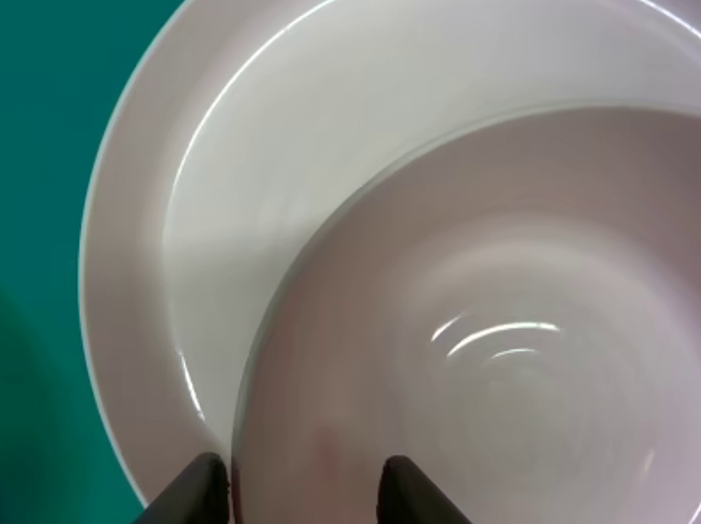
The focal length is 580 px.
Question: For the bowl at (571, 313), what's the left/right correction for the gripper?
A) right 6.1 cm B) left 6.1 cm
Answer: A)

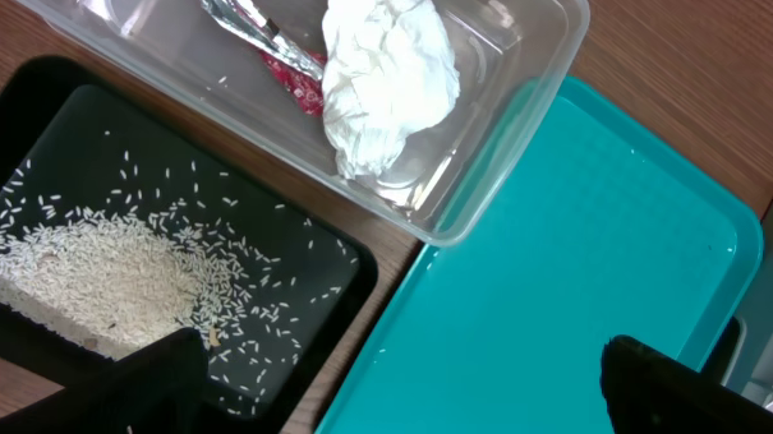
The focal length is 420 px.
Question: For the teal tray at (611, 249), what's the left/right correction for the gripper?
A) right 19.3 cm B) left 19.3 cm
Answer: A)

